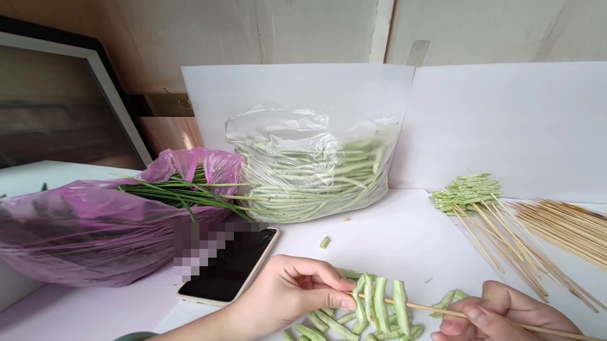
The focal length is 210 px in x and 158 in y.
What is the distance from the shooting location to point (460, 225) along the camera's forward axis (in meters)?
0.37

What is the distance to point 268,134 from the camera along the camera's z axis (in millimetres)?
405

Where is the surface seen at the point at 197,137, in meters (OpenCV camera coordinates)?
(-0.299, -0.121, 0.615)

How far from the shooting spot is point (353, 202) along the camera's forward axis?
38.4 centimetres

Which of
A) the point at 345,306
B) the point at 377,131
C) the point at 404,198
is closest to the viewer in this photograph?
the point at 345,306

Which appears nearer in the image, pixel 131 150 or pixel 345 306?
pixel 345 306

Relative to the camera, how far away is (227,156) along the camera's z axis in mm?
359

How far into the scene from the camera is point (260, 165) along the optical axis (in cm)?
36.9

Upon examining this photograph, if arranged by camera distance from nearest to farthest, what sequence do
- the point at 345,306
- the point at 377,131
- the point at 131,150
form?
the point at 345,306, the point at 377,131, the point at 131,150

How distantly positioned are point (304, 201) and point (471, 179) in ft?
1.06

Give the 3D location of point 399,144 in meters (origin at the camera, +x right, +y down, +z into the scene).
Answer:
(0.229, -0.080, 0.491)

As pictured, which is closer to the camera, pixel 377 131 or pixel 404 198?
pixel 377 131

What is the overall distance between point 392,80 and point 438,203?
1.160 ft

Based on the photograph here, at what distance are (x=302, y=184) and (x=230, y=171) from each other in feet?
0.43

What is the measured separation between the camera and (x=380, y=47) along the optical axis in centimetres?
43.0

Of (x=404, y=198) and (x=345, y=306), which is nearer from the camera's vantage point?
(x=345, y=306)

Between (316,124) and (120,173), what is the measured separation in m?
0.36

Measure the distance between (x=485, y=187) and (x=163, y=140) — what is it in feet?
2.67

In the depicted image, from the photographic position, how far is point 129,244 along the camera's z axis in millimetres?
231

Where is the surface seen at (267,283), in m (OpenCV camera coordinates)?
(-0.032, 0.131, 0.168)

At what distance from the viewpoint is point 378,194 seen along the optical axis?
0.44m

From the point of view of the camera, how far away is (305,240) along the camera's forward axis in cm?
33.9

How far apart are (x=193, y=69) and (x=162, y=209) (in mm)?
454
